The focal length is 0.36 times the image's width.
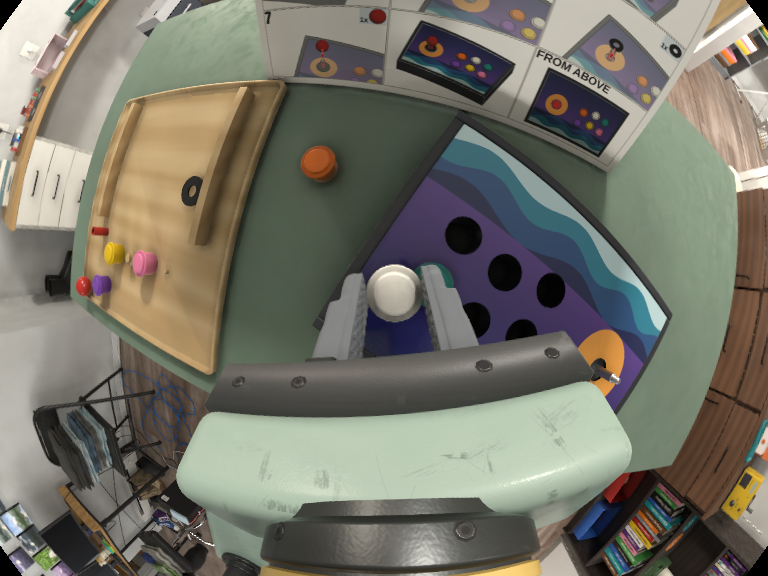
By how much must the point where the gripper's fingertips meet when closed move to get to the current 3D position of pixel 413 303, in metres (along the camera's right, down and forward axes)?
(0.011, 0.011, -0.005)

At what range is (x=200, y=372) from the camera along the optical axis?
29.1 cm

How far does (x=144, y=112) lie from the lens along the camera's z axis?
265 millimetres

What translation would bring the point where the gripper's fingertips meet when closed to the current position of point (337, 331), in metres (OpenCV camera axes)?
(-0.025, 0.020, -0.052)

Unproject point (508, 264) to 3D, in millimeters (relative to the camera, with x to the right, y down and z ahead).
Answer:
(111, -21, 231)

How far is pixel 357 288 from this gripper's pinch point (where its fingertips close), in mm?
28

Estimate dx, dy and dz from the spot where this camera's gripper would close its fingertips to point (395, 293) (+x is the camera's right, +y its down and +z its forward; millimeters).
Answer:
(1, 5, -6)

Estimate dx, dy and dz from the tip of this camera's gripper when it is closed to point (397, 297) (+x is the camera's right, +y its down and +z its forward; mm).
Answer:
(2, 8, -6)

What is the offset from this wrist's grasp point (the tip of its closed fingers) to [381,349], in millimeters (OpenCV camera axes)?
(-8, 51, 52)

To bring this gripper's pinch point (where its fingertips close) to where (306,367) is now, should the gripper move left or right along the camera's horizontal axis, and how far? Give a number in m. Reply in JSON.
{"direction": "left", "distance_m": 0.028}

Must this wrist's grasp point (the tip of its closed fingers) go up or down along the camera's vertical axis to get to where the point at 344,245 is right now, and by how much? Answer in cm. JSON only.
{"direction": "up", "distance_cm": 3.9}

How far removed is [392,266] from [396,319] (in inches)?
1.23

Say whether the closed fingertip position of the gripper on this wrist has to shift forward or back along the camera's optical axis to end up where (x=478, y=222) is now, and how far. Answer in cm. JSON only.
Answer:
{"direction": "forward", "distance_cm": 3.9}

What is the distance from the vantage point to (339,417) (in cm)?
6.2

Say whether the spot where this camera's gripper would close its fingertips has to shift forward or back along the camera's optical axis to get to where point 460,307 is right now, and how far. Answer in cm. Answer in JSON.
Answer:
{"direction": "back", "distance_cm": 4.8}

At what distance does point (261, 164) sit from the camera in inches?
10.41

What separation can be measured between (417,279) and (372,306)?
0.101 ft

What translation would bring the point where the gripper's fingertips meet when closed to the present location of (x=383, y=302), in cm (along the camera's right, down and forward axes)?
(-0.6, 1.0, -0.5)

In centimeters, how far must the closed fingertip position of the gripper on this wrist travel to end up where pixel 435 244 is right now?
6.2

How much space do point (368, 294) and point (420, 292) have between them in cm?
3.0
